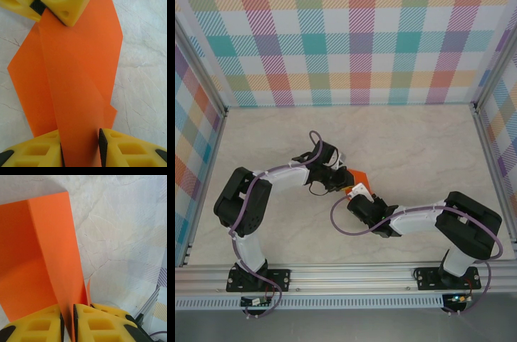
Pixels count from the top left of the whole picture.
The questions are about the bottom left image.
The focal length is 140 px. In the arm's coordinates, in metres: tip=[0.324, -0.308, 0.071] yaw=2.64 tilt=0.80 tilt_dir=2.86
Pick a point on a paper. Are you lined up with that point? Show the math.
Paper: at (21, 255)
Going straight down, the gripper lands at: (35, 289)
Error right in the picture ~ -0.009 m
Error up in the picture ~ 0.033 m
Picture right, in the arm's axes = (cos(yaw), sin(yaw)) = (cos(2.64), sin(2.64)) = (-0.877, 0.481)
Picture up, in the arm's axes = (-sin(yaw), cos(yaw)) = (-0.481, -0.877)
Move = error right * picture right + error up * picture up = -0.009 * (-0.877, 0.481) + 0.033 * (-0.481, -0.877) = (-0.008, -0.033) m
New position = tip + move = (0.324, -0.308) + (-0.008, -0.033) = (0.316, -0.341) m
Length of the move = sqrt((-0.008)**2 + (-0.033)**2) = 0.034 m
Lined up (within 0.02 m)? 0.034 >= 0.02, so no
